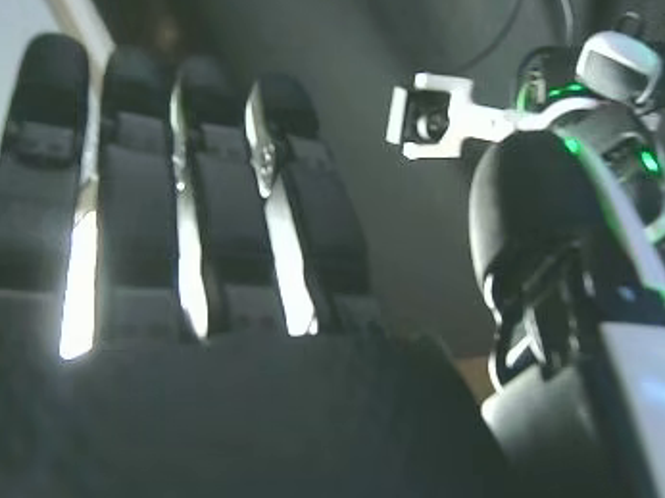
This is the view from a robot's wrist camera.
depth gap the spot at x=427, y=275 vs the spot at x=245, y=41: 16.1 cm
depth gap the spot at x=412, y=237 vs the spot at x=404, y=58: 13.6 cm
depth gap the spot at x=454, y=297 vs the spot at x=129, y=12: 19.5 cm
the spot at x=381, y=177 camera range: 93.1 cm
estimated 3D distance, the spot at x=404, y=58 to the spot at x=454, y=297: 40.3 cm
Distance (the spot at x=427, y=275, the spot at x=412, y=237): 7.9 cm
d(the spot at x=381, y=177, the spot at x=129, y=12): 41.6 cm
